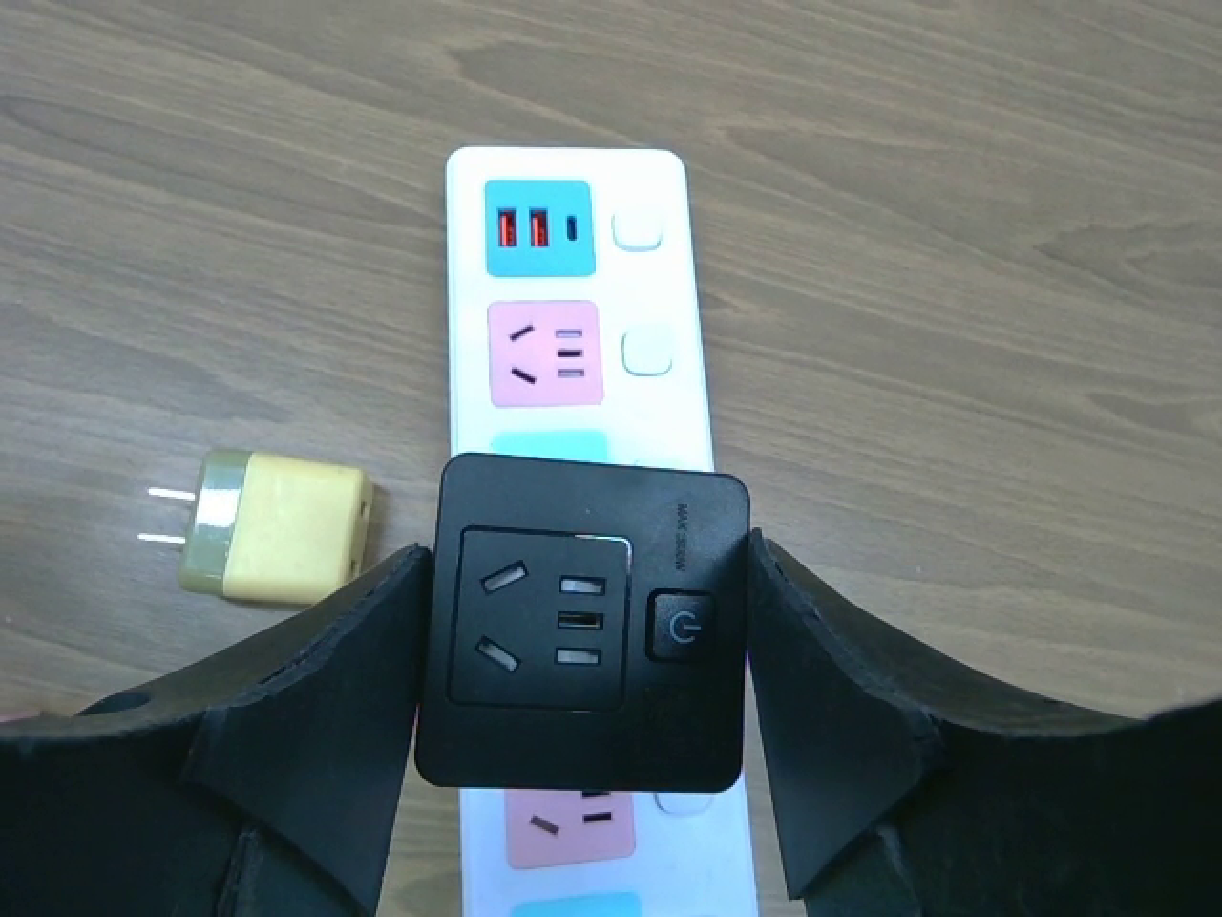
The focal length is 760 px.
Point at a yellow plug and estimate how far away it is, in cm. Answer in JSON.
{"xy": [279, 528], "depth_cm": 20.9}
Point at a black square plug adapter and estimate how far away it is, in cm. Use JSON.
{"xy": [583, 646], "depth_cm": 13.2}
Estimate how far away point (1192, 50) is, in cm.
33.4
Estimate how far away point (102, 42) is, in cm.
26.2
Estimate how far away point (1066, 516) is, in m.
0.273
